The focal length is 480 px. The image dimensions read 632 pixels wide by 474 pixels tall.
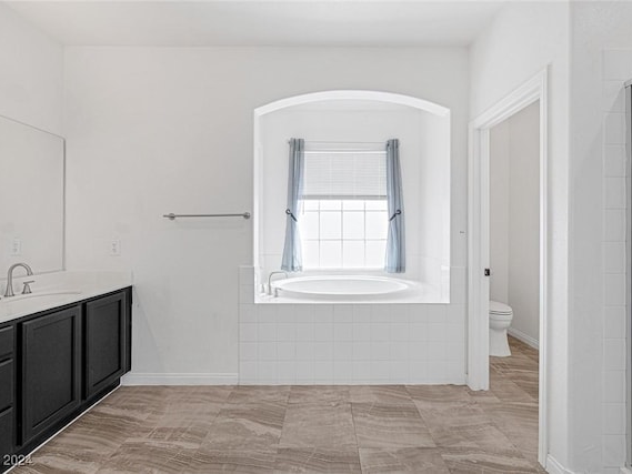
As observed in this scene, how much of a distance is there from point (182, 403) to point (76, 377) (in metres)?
0.71

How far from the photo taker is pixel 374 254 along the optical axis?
5082mm

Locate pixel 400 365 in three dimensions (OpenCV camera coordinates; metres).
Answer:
(0.63, 0.95, 3.54)

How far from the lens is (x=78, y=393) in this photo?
2.84 m

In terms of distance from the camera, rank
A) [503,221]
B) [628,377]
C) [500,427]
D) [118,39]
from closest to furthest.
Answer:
[628,377] → [500,427] → [118,39] → [503,221]

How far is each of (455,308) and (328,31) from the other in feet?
7.14

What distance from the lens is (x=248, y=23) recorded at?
125 inches

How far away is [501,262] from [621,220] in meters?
3.12

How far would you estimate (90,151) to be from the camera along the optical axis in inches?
141

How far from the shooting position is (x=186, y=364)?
3.59m

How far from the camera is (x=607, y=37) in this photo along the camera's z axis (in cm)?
207

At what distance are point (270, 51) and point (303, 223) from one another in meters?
1.96

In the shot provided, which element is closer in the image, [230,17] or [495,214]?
[230,17]

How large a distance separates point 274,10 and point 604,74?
6.25 ft

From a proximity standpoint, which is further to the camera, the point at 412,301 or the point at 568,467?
the point at 412,301

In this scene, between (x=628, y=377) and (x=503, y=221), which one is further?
(x=503, y=221)

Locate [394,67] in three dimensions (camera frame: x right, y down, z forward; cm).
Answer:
(59, -127, 357)

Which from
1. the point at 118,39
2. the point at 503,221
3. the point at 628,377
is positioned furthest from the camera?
the point at 503,221

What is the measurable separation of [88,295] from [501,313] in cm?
324

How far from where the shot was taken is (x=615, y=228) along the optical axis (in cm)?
208

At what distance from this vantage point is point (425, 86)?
3.58 m

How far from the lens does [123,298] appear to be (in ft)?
11.3

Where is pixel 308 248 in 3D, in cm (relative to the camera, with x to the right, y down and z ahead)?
(-8, 12, 508)
